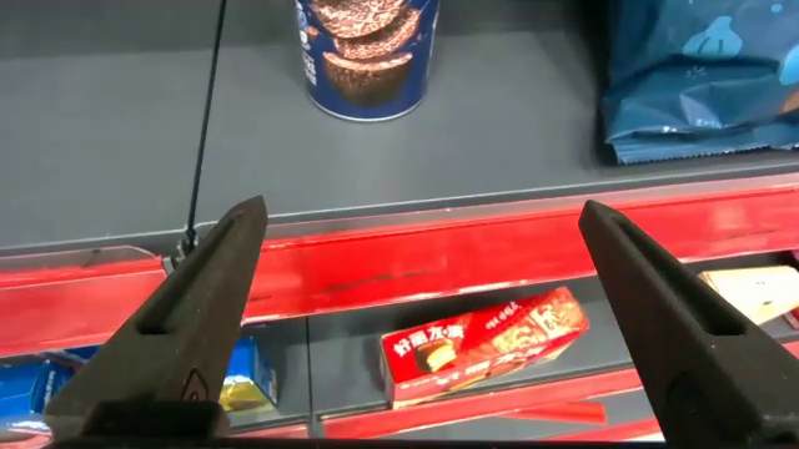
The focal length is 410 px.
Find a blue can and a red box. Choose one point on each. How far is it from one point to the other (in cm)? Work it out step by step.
Blue can: at (366, 56), depth: about 19.0 cm
Red box: at (487, 351), depth: about 45.3 cm
Offset across the image: about 24.9 cm
Depth offset = 45.3 - 19.0 = 26.3 cm
Distance = sqrt(offset across the image^2 + depth offset^2) = sqrt(24.9^2 + 26.3^2) = 36.2 cm
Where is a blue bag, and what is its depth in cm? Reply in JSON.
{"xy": [700, 75], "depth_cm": 17.9}
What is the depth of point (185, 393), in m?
0.071
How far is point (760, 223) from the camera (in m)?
0.214
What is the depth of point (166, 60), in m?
0.236
